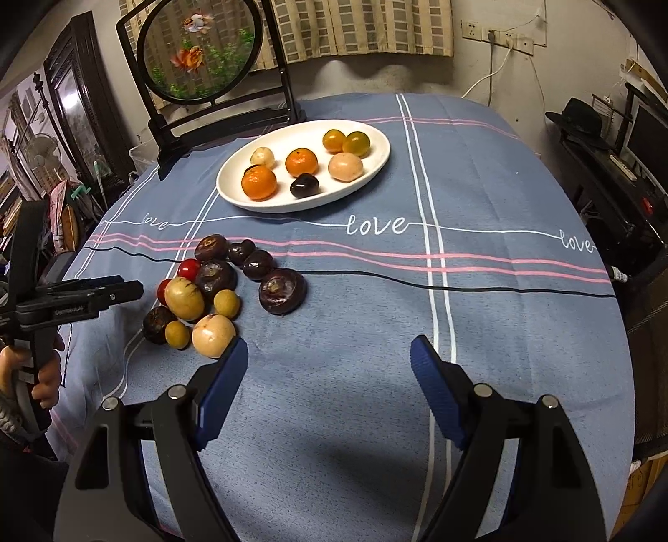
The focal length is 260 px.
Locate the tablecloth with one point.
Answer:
[501,333]

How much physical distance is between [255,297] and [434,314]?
164 millimetres

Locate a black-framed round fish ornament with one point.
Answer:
(200,50)

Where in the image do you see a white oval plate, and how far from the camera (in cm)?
[378, 160], 31.4 cm

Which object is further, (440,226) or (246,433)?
(440,226)

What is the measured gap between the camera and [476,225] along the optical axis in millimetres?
234

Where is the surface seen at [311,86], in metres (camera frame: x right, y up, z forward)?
(-0.085, 0.821, 0.916)

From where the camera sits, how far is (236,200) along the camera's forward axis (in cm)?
31.5

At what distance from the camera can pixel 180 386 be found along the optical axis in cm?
7.1

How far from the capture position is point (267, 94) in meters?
0.411

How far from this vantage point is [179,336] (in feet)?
0.681

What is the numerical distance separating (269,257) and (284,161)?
214 millimetres

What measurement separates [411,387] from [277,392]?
100 mm

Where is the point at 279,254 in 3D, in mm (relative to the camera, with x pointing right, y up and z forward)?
(-55, 19, 269)

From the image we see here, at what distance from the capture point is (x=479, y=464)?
42 millimetres

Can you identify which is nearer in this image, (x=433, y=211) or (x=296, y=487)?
(x=296, y=487)

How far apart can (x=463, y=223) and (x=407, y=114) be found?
30.3cm

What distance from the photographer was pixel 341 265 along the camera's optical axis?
0.238m

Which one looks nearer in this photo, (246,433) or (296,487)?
(296,487)

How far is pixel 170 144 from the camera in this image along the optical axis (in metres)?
0.494
